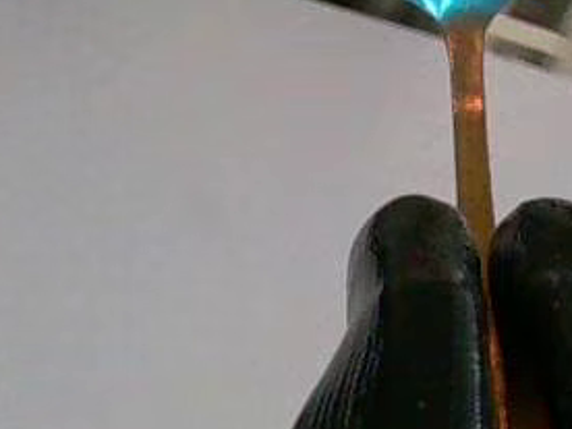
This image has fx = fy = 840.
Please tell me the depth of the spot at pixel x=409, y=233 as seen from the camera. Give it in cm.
8.6 centimeters, roughly.
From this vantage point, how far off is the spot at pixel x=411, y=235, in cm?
The depth is 8.5 centimeters.
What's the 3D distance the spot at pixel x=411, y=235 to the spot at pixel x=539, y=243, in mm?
13 millimeters
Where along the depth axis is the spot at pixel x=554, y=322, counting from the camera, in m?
I'd estimate 0.071 meters.
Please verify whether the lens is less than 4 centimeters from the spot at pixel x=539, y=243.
no
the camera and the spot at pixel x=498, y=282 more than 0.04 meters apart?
yes
